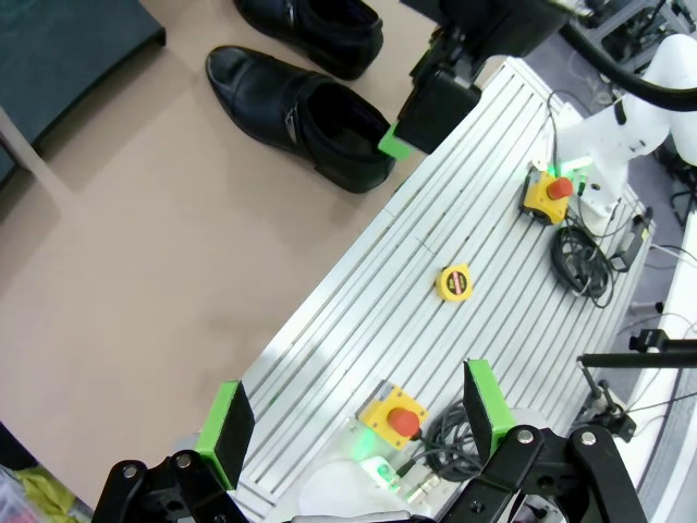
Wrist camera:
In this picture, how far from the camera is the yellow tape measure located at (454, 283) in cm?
63.8 centimetres
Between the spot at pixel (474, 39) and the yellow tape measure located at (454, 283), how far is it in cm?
48.3 centimetres
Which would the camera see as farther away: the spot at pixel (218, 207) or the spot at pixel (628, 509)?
the spot at pixel (218, 207)
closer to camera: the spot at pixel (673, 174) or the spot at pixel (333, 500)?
the spot at pixel (333, 500)
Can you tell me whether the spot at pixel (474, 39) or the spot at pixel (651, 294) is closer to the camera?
the spot at pixel (474, 39)
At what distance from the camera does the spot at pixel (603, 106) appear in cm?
194.1 centimetres
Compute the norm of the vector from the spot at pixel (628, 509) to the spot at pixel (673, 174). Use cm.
309.0 centimetres
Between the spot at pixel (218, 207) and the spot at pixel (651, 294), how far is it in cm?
210.4 centimetres
